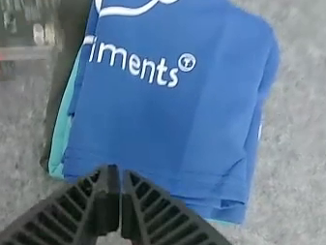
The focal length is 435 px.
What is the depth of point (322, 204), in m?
0.405
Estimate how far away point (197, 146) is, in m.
0.302
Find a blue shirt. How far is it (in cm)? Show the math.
Location: (169, 98)
Edge pixels: (75, 58), (262, 110)
Size in pixels = √((262 − 75)² + (110 − 58)²) = 194 px
True size ≈ 14.0 cm
Depth = focal length × true size ÷ size in pixels = 435 × 14.0 ÷ 194 = 31.4 cm
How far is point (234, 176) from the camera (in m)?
0.306
